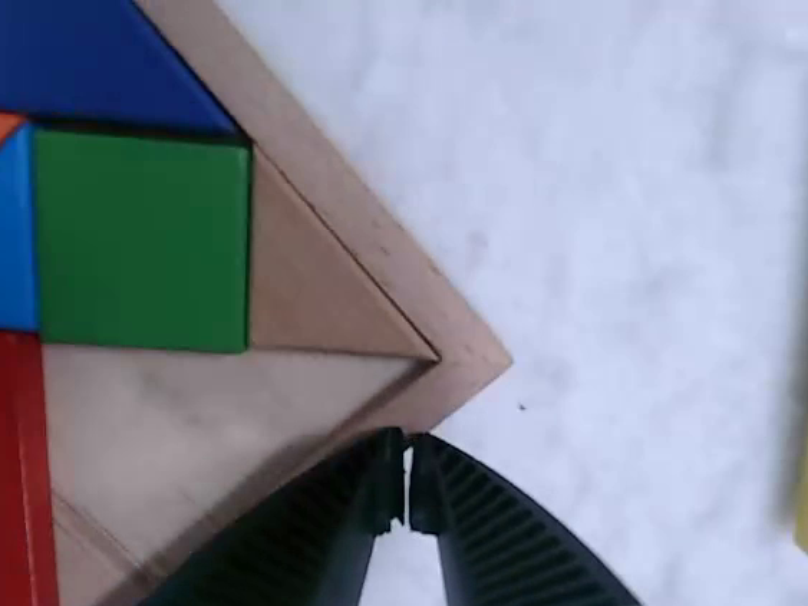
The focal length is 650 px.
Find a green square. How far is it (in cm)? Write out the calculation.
Pixel: (142, 218)
Endpoints: (37, 238), (246, 242)
Apparent size = √((246 − 37)² + (242 − 238)²) = 209 px
Real size ≈ 3.8 cm
Distance from the camera = focal length × real size / apparent size = 650 × 3.8 / 209 = 11.8 cm
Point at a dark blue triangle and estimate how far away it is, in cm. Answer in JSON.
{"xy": [40, 58], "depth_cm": 11.1}
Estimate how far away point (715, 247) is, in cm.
12.1
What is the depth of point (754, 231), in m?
0.120
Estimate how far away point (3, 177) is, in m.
0.114
